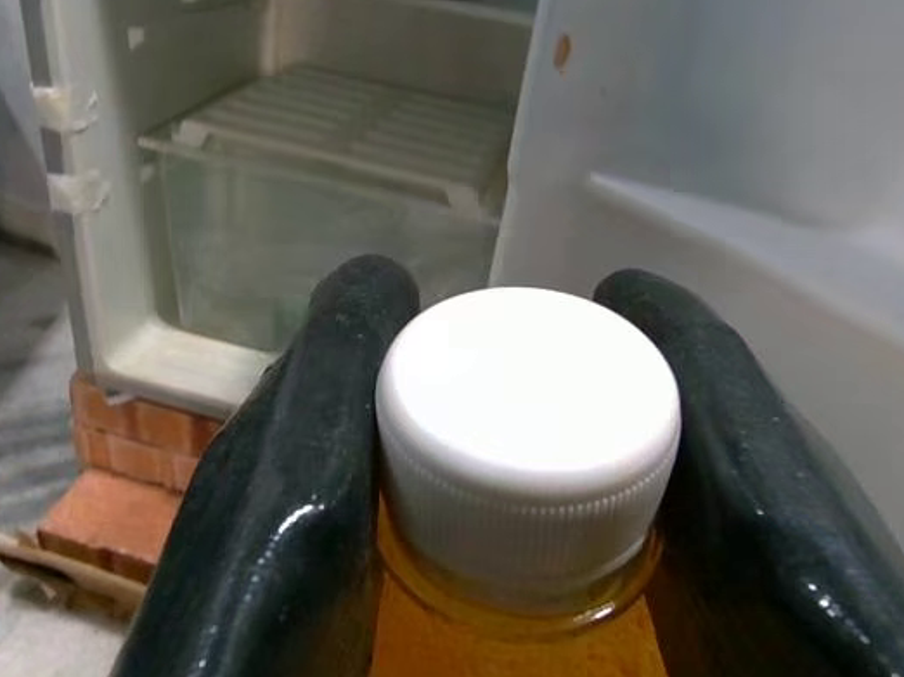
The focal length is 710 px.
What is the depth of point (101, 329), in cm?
70.9
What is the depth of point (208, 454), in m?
0.06
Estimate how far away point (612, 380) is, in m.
0.07
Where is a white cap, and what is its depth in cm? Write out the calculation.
Location: (527, 404)
Edges: (529, 290), (529, 608)
Span in pixels = 608 - 290 = 318 px
Physical span ≈ 3.1 cm
Distance from the camera = focal length · physical span / span in pixels = 710 · 3.1 / 318 = 6.9 cm
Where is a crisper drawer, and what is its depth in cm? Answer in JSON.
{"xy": [234, 199], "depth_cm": 69.4}
